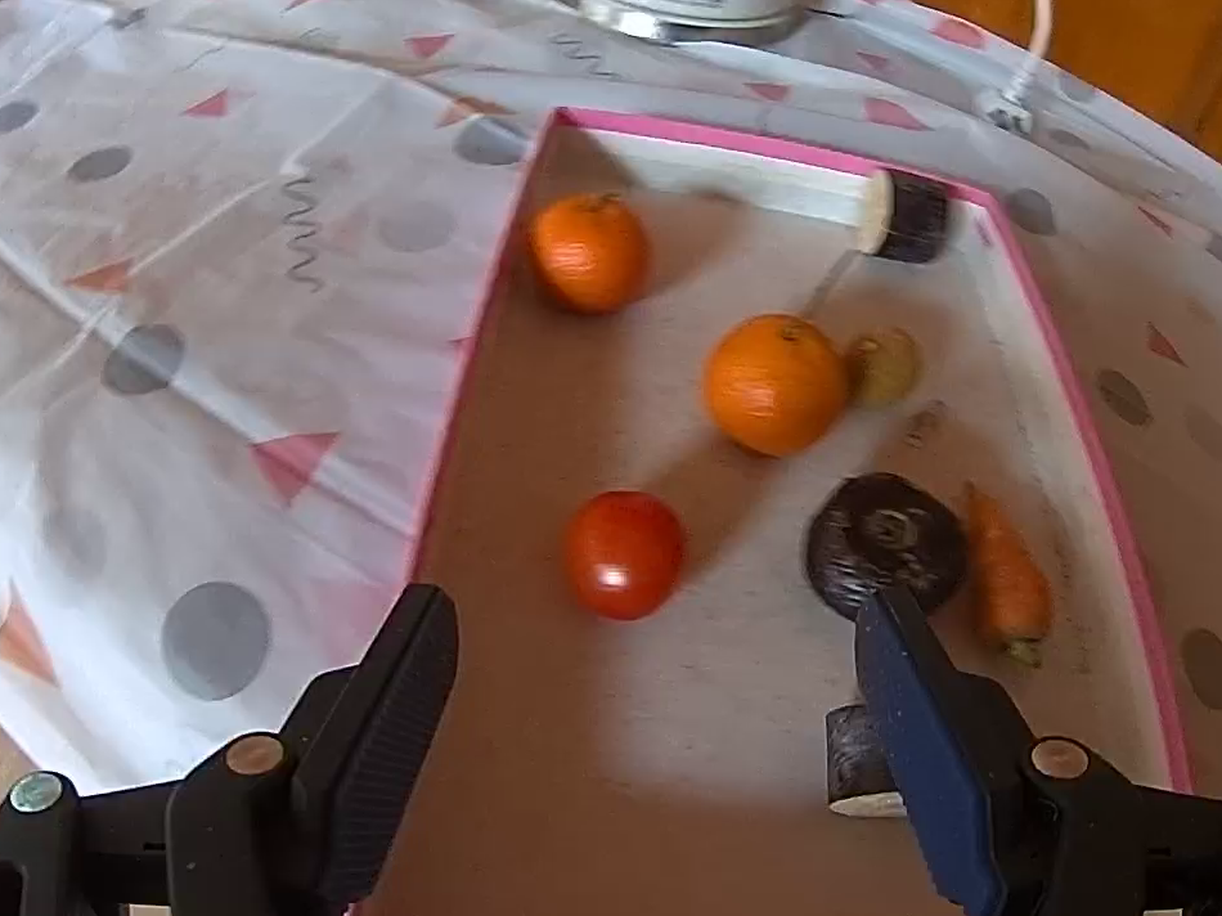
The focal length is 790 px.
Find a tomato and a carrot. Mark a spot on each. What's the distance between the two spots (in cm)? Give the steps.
Tomato: at (620, 552), depth: about 17.5 cm
Carrot: at (1014, 598), depth: about 18.8 cm
Offset in the image plane: about 10.4 cm
Depth offset = 18.8 - 17.5 = 1.3 cm
Distance = sqrt(offset in the image plane^2 + depth offset^2) = sqrt(10.4^2 + 1.3^2) = 10.5 cm
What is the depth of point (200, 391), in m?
0.210
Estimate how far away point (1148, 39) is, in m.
0.426
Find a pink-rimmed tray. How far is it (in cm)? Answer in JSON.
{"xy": [620, 872], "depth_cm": 14.6}
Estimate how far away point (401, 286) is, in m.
0.257
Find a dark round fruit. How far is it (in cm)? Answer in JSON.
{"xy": [877, 529], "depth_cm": 19.0}
